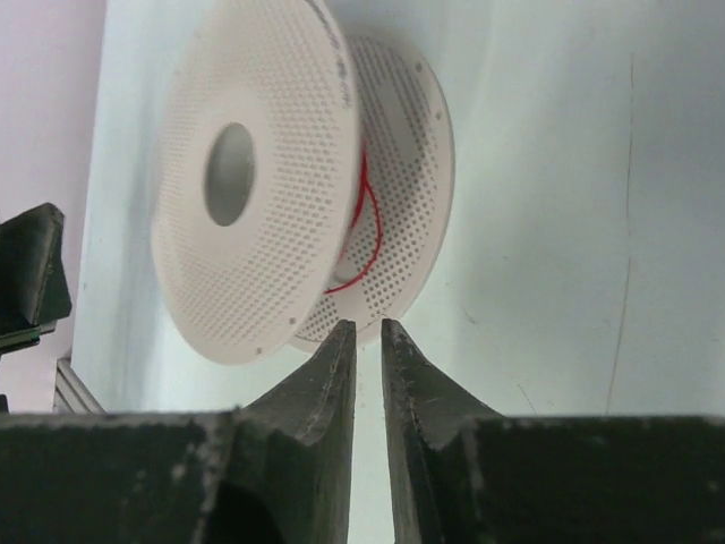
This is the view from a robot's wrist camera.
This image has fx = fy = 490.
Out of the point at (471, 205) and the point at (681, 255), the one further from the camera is the point at (471, 205).
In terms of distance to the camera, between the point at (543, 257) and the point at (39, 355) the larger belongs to the point at (39, 355).
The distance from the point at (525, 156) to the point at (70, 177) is 68.6 cm.
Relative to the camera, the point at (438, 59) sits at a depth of 23.8 cm.
